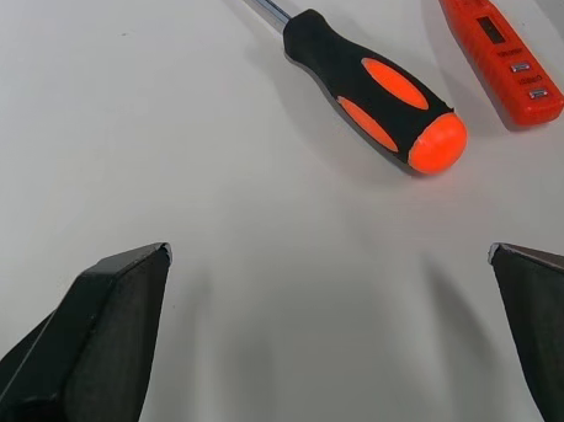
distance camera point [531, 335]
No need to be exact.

9 centimetres

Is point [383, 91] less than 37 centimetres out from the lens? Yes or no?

yes

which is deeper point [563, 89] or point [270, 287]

point [563, 89]

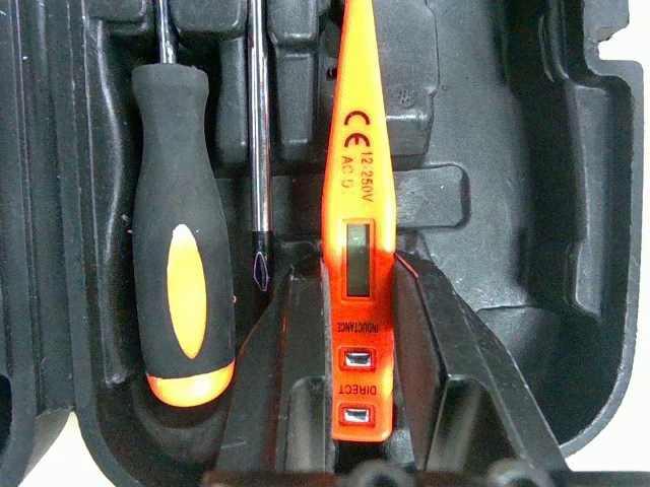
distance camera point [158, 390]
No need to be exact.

9 centimetres

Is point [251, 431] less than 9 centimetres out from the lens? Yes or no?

yes

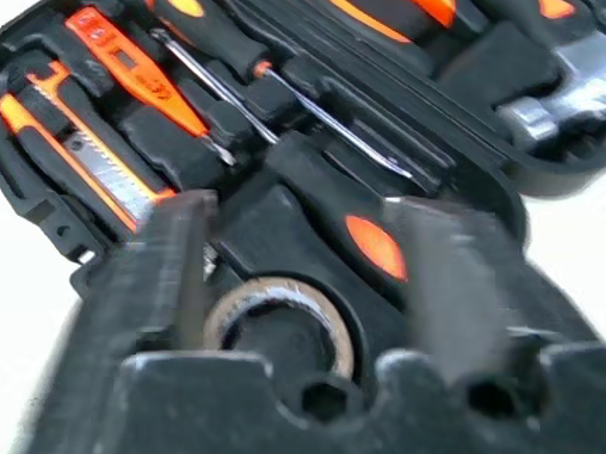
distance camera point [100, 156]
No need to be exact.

23 centimetres

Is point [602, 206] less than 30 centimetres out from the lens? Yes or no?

yes

